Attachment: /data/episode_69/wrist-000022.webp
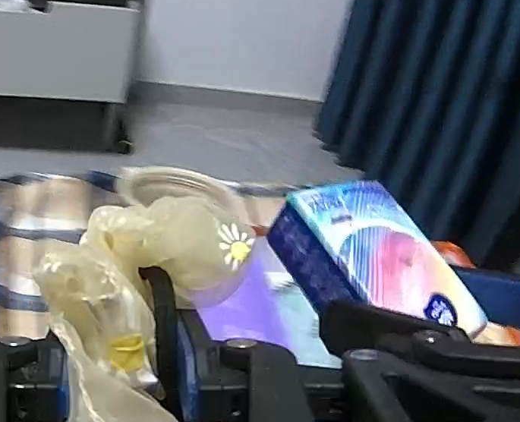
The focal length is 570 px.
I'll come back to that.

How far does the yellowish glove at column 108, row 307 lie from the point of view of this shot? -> 0.4 ft
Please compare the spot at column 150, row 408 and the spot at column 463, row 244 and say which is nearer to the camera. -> the spot at column 150, row 408
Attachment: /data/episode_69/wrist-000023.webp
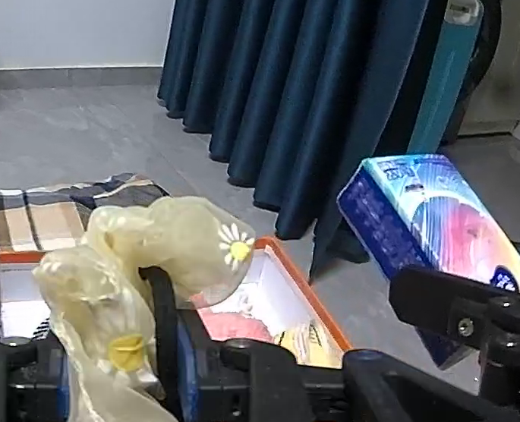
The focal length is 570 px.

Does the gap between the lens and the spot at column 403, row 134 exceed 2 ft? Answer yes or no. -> yes
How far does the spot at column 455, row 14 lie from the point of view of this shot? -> 4.0 ft
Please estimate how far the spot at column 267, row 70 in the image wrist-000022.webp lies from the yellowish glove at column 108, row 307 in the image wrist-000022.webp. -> 5.8 ft
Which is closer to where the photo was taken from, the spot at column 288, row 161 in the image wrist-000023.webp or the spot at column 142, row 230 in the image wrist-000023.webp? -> the spot at column 142, row 230 in the image wrist-000023.webp
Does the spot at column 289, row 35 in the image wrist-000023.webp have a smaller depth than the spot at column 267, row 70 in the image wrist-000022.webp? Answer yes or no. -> yes
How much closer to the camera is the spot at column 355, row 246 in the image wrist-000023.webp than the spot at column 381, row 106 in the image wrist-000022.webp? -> 1.2 ft
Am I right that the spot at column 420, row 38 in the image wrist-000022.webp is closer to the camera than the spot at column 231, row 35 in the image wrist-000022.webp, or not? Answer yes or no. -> yes
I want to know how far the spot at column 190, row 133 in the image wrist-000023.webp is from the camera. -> 5.2 ft
